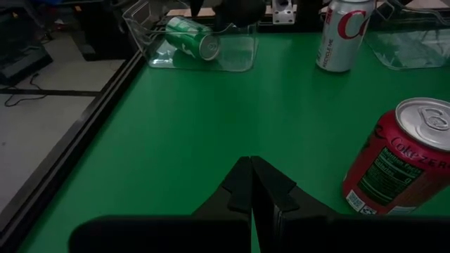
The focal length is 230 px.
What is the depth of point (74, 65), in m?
2.265
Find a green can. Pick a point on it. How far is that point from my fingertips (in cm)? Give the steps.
Where the fingertips would meet: at (247, 168), depth ≈ 11.0 cm
Green can: at (190, 36), depth ≈ 43.8 cm
Forward = object depth - fingertip depth = 43.8 - 11.0 = 32.8 cm
Right of the fingertips ≈ -8.0 cm
Down from the fingertips ≈ -19.7 cm
Distance = √(forward² + right² + down²) = √(32.8² + (-8.0)² + (-19.7)²) = 39.1 cm
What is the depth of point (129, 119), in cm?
38.4
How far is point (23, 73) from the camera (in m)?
2.185
